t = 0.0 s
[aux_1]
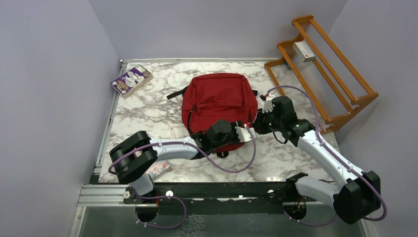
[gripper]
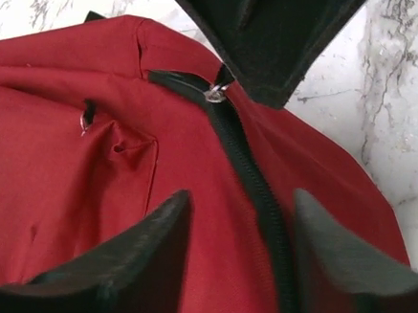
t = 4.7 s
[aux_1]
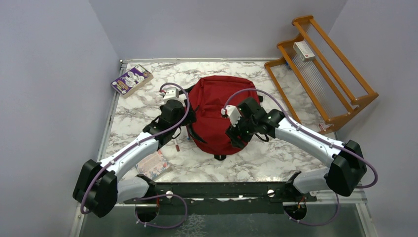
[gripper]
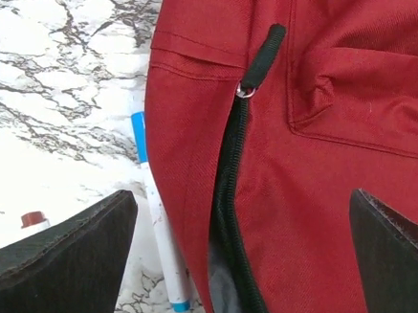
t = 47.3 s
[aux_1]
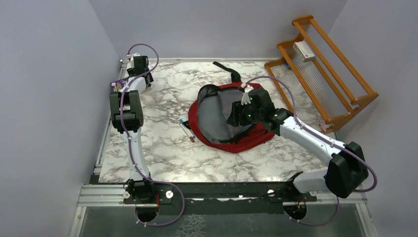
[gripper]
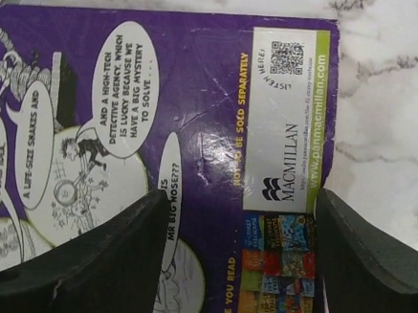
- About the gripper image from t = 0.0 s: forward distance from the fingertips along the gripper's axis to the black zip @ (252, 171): 5 mm
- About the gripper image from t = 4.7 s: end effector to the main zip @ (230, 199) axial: 39 mm
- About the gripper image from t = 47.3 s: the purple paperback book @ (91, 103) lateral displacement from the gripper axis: left 56 mm
